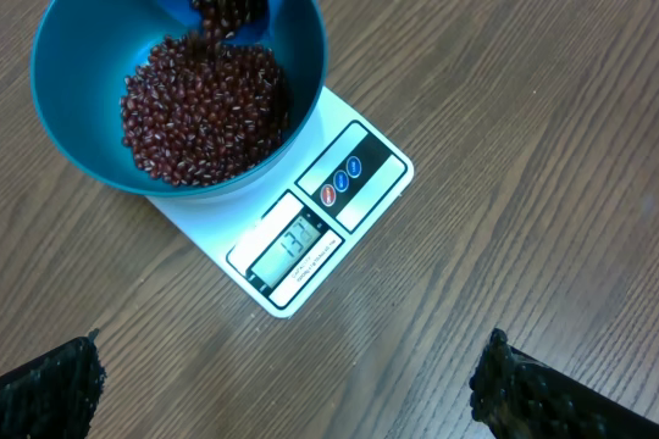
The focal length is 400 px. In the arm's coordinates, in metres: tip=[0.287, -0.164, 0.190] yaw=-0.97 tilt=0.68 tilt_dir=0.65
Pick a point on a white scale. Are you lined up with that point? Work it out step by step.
White scale: at (276, 229)
Spot straight below the gripper: (303, 328)
Error right in the picture ≈ -0.019 m
Error up in the picture ≈ 0.068 m
Picture right, in the arm's axes = (cos(yaw), sin(yaw)) = (cos(-0.97), sin(-0.97)) = (0.565, -0.825)
Picture up, in the arm's axes = (-sin(yaw), cos(yaw)) = (0.825, 0.565)
Move = error right · picture right + error up · picture up = -0.019 · (0.565, -0.825) + 0.068 · (0.825, 0.565) = (0.045, 0.054) m
Goal = tip + move = (0.287, -0.164) + (0.045, 0.054) = (0.332, -0.110) m
Distance to move = √(0.045² + 0.054²) = 0.070 m
Lined up (within 0.02 m)? 0.070 ≥ 0.02, so no
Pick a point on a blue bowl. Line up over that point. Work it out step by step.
Blue bowl: at (97, 37)
Spot straight below the gripper: (303, 328)
Error right in the picture ≈ -0.135 m
Error up in the picture ≈ 0.183 m
Picture right, in the arm's axes = (cos(yaw), sin(yaw)) = (cos(-0.97), sin(-0.97)) = (0.565, -0.825)
Picture up, in the arm's axes = (-sin(yaw), cos(yaw)) = (0.825, 0.565)
Move = error right · picture right + error up · picture up = -0.135 · (0.565, -0.825) + 0.183 · (0.825, 0.565) = (0.075, 0.215) m
Goal = tip + move = (0.287, -0.164) + (0.075, 0.215) = (0.362, 0.051) m
Distance to move = √(0.075² + 0.215²) = 0.228 m
Lined up before the move (within 0.02 m)? 0.228 ≥ 0.02, so no
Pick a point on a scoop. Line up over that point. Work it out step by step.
Scoop: at (254, 32)
Spot straight below the gripper: (303, 328)
Error right in the picture ≈ -0.036 m
Error up in the picture ≈ 0.206 m
Picture right, in the arm's axes = (cos(yaw), sin(yaw)) = (cos(-0.97), sin(-0.97)) = (0.565, -0.825)
Picture up, in the arm's axes = (-sin(yaw), cos(yaw)) = (0.825, 0.565)
Move = error right · picture right + error up · picture up = -0.036 · (0.565, -0.825) + 0.206 · (0.825, 0.565) = (0.150, 0.146) m
Goal = tip + move = (0.287, -0.164) + (0.150, 0.146) = (0.437, -0.018) m
Distance to move = √(0.150² + 0.146²) = 0.209 m
Lined up before the move (within 0.02 m)? 0.209 ≥ 0.02, so no
